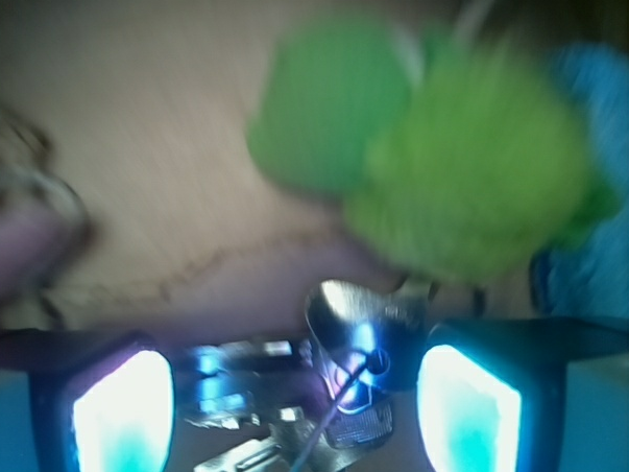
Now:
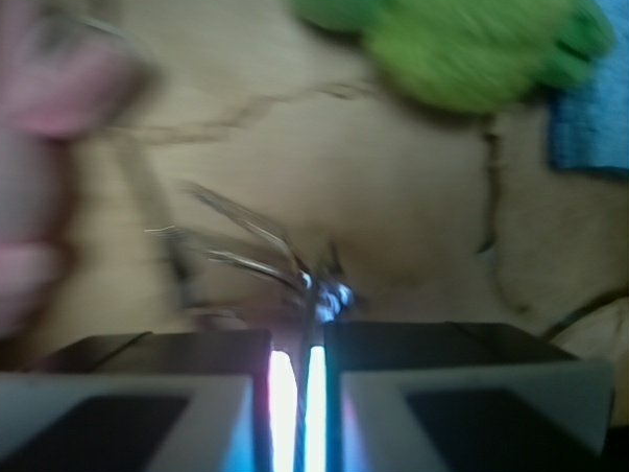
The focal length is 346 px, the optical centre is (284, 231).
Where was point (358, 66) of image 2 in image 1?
[331, 215]
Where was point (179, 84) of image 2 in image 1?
[124, 235]
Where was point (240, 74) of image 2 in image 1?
[197, 225]
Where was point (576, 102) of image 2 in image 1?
[570, 256]
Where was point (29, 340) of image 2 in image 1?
out of view
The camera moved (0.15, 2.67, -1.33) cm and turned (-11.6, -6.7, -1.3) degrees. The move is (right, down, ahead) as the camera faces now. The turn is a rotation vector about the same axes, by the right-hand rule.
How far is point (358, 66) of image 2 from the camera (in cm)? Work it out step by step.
Match in image 1: (331, 215)
Lens distortion: small
Corrected for the turn = (331, 215) rotated by (11.6, 6.7, 1.3) degrees = (377, 143)
Disparity in y = 143 − 66 = 77 px
Pixels from centre = 143 − 231 = -88 px
Depth = (focal length × move down − pixels from centre × move ahead) / disparity = (346 × 2.67 − (-88) × (-1.33)) / 77 = (923.82 − 117.04) / 77 = 806.78 / 77 = 10.5 cm
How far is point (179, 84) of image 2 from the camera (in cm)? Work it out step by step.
Match in image 1: (124, 235)
Lens distortion: small
Corrected for the turn = (124, 235) rotated by (11.6, 6.7, 1.3) degrees = (169, 162)
Disparity in y = 162 − 84 = 78 px
Pixels from centre = 162 − 231 = -69 px
Depth = (focal length × move down − pixels from centre × move ahead) / disparity = (346 × 2.67 − (-69) × (-1.33)) / 78 = (923.82 − 91.77) / 78 = 832.05 / 78 = 10.7 cm
